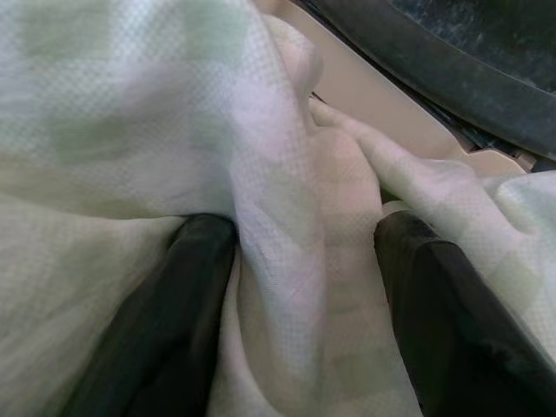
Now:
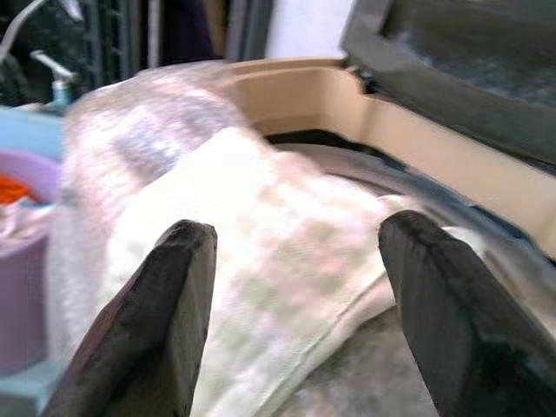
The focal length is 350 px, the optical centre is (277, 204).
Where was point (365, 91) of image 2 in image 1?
out of view
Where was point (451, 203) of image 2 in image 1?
hidden
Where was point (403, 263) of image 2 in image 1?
on the gripper
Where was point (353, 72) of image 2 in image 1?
out of view
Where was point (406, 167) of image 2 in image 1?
hidden
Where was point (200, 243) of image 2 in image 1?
on the gripper
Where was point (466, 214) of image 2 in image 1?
hidden
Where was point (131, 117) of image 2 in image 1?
out of view
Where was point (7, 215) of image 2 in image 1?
out of view
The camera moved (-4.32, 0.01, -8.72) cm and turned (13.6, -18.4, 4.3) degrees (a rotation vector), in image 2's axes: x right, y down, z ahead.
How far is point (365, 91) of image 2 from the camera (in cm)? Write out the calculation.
Same point in image 1: out of view, so can't triangulate
Depth by eye: about 50.5 cm
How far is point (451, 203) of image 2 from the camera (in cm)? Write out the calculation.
Same point in image 1: hidden, so can't triangulate
Depth by eye: about 48.5 cm
